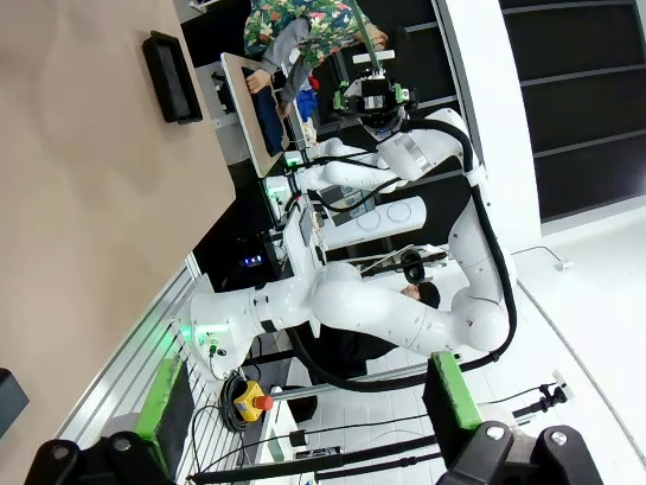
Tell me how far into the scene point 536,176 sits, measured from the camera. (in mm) Looks like 4803 millimeters.
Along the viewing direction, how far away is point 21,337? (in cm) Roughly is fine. Depth: 30 centimeters.
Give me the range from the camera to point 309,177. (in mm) Around 2010 millimeters.
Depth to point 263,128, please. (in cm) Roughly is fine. I'd estimate 209 centimeters.
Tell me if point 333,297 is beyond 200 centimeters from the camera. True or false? false
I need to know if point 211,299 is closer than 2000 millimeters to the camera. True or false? true
